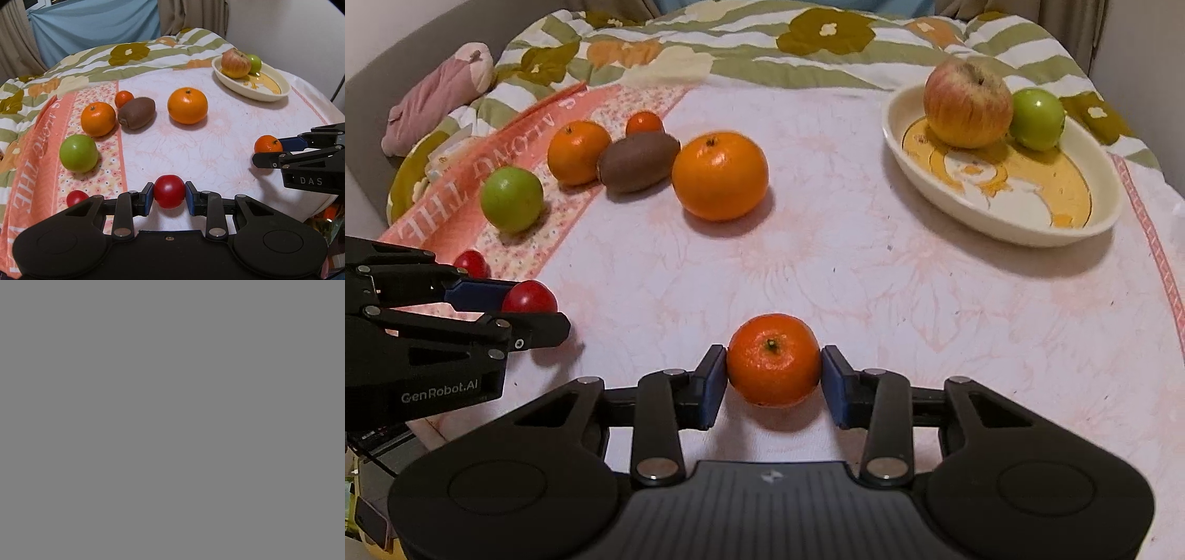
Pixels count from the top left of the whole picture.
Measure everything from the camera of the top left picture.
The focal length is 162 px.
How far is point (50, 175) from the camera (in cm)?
19.7
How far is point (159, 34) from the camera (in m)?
1.256
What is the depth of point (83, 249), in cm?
4.5
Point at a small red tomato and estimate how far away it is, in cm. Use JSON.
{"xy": [169, 192], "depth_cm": 13.7}
